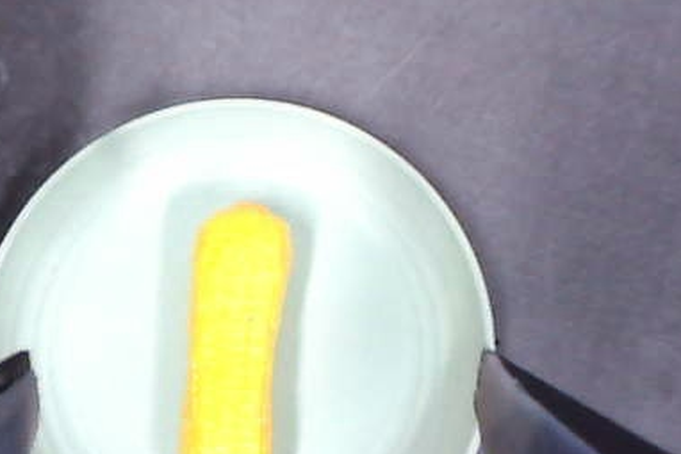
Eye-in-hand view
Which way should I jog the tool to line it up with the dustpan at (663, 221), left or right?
I can't find the dustpan in this picture.

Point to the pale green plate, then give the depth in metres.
(75, 246), 0.336 metres

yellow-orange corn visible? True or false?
true

